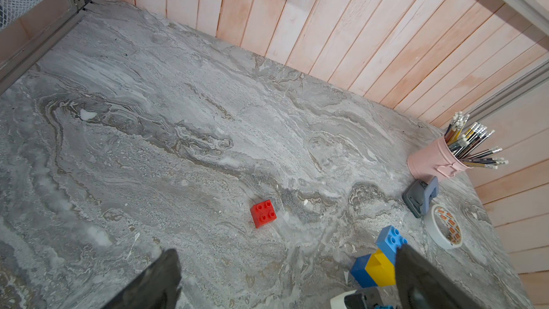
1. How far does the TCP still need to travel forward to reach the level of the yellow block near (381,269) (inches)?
5 in
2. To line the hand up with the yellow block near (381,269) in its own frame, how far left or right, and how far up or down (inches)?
Right by 5 in, down by 9 in
